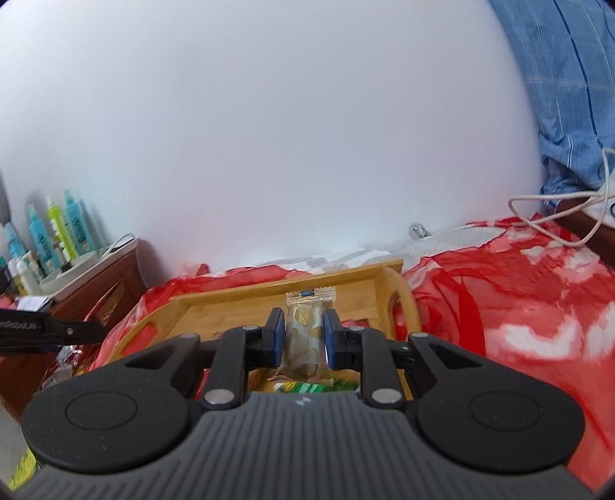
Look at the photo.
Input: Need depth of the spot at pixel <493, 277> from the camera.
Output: 29.9 centimeters
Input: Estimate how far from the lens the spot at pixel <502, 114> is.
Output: 41.5 centimeters
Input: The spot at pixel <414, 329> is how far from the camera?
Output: 21.3 centimeters
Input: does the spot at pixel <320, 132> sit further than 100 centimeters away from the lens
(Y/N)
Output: N
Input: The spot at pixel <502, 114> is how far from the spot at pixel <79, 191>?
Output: 107.0 centimeters
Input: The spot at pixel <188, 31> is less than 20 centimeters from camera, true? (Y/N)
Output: N
